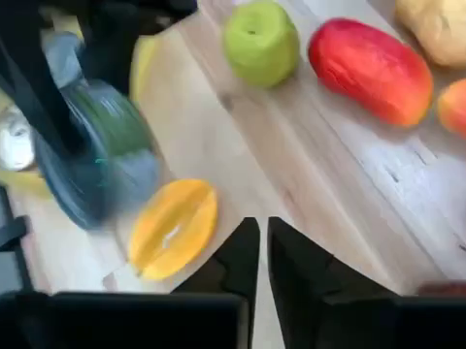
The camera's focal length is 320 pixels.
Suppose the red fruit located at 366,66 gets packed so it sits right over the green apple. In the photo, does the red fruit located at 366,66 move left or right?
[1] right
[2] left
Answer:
[2]
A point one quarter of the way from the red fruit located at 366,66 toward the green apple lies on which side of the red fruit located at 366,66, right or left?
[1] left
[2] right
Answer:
[1]
